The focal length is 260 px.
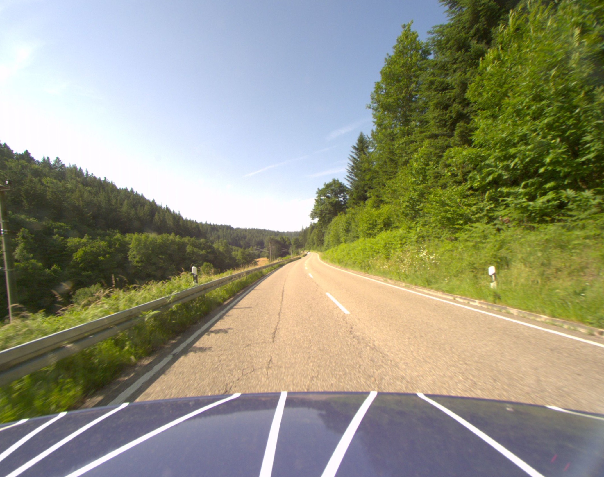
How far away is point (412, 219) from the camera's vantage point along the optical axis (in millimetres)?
20991

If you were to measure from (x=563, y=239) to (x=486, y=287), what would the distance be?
2.65 metres

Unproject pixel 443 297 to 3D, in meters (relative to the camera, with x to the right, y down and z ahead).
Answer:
(5.01, 2.16, 9.72)

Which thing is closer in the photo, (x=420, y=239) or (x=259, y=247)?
(x=420, y=239)

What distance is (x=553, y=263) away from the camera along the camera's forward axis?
7618mm

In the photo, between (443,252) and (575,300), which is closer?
(575,300)

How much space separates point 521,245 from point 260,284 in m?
11.8

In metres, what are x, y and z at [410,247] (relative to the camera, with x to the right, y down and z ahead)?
(6.52, 0.62, 16.56)

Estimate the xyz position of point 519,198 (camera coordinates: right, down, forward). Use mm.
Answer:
(7351, -1316, 9699)

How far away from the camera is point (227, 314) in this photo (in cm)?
748

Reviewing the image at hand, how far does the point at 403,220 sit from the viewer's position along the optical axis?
22.8 metres

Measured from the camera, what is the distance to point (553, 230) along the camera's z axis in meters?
8.69

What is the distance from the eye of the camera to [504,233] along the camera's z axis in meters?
10.3

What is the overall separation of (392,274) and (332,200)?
65.7m

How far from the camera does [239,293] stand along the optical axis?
11.5 meters

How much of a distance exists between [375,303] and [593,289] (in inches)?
192

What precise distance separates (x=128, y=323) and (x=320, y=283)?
11657 mm

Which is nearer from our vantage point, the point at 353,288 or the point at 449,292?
the point at 449,292

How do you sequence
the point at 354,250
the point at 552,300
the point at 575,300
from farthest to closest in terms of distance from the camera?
1. the point at 354,250
2. the point at 552,300
3. the point at 575,300

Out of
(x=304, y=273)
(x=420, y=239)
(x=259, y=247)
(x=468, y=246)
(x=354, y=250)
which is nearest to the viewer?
(x=468, y=246)

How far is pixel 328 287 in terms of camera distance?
524 inches

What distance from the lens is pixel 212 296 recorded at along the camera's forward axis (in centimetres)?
949

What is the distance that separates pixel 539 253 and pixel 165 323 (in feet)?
32.1
